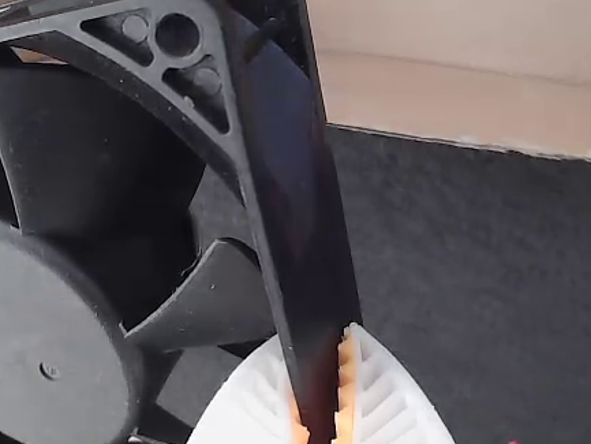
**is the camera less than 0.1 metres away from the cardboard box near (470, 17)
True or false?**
False

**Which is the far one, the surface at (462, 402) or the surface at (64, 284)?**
surface at (462, 402)

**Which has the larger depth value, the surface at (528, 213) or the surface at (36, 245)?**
surface at (528, 213)

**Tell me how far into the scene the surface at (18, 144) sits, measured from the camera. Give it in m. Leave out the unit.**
0.119

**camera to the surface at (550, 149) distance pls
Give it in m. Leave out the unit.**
0.137

